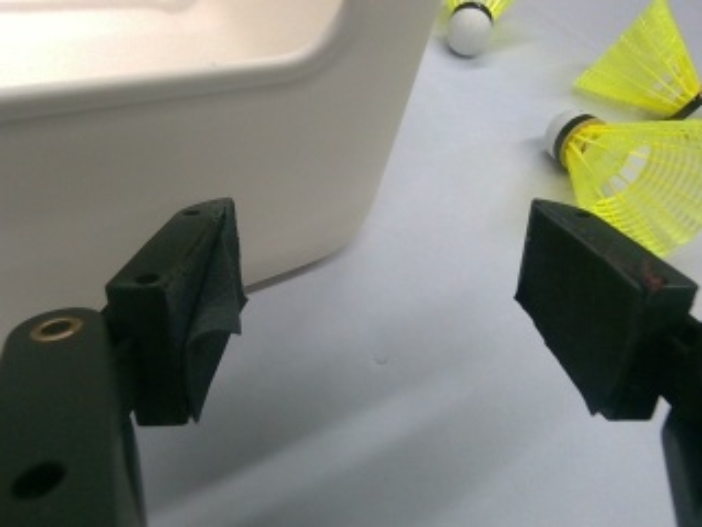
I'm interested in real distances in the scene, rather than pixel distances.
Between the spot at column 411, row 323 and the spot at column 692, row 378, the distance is 99 millimetres.
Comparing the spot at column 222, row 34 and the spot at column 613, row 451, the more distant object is the spot at column 222, row 34.
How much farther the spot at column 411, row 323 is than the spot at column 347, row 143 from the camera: 40 millimetres.
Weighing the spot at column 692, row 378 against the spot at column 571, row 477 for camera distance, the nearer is the spot at column 692, row 378.
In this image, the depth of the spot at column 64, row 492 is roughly 48 millimetres.
